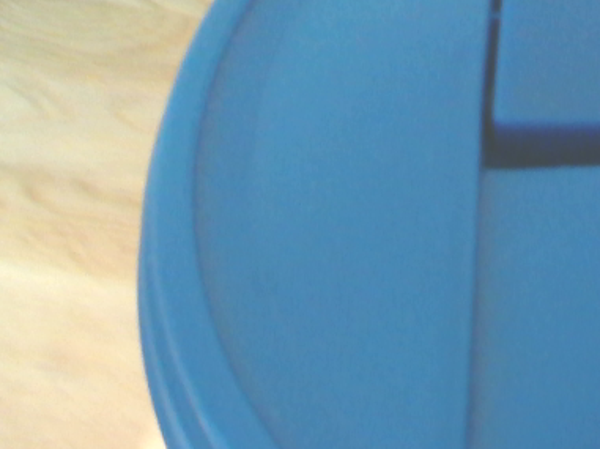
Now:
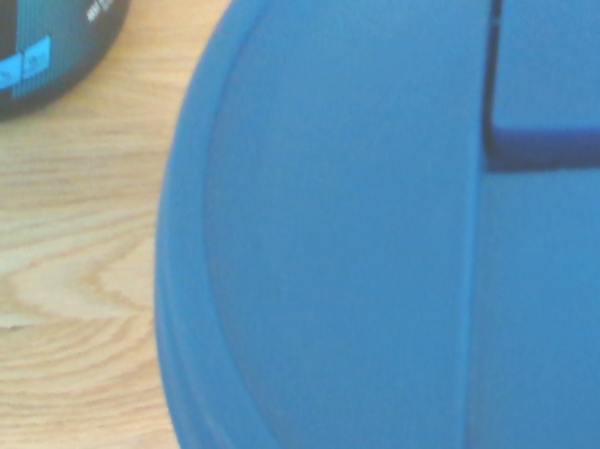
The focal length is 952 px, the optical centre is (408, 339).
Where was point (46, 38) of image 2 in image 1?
out of view
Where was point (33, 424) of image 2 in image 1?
[46, 61]
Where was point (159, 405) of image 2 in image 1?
[136, 72]
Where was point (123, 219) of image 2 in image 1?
out of view
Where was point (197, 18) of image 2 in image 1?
out of view
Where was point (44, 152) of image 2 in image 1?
out of view
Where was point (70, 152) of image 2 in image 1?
out of view
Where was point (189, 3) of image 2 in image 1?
out of view
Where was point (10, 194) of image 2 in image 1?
out of view
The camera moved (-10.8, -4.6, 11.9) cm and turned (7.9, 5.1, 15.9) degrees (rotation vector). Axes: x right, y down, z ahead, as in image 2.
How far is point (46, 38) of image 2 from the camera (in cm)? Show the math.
In image 1: out of view, so can't triangulate
Depth by eye ≈ 39.5 cm
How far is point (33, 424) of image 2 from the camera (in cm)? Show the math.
In image 1: (46, 61)
Lens distortion: small
With the camera's turn undone = (46, 61) rotated by (-7.9, -5.1, -15.9) degrees = (-90, 311)
Parallax in x = -90 − 33 = -123 px
Pixels from centre = -90 − 408 = -498 px
Depth = (focal length × move right − pixels from centre × move ahead) / parallax = (952 × (-10.8) − (-498) × 11.9) / (-123) = (-10281.6 − (-5926.2)) / (-123) = -4355.4 / (-123) = 35.4 cm
